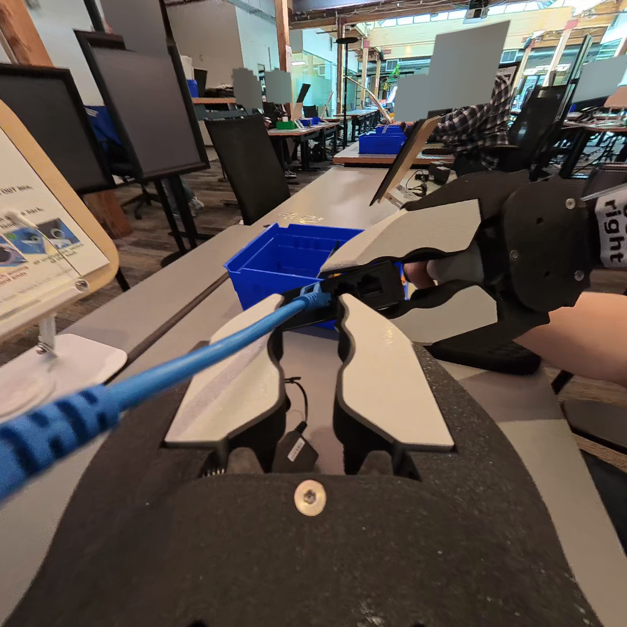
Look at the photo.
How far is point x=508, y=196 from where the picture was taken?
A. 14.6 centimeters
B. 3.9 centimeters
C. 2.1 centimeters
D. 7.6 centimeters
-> A
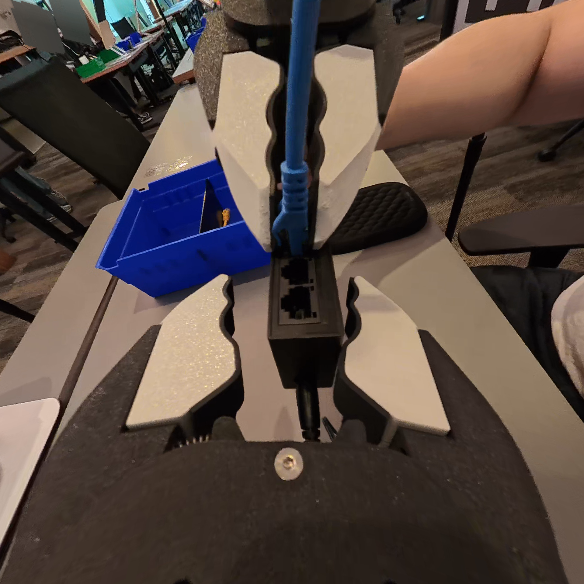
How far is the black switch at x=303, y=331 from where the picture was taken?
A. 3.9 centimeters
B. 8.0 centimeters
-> B
